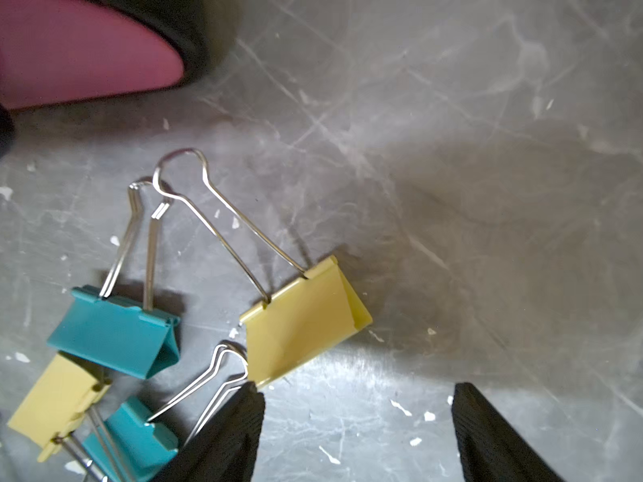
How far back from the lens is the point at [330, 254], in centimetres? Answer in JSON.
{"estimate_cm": 12.2}
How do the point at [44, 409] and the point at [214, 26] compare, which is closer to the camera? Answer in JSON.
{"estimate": "point at [214, 26]"}
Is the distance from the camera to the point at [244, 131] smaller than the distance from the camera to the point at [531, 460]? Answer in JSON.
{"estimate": false}
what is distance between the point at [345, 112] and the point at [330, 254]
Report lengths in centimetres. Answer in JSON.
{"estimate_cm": 5.7}
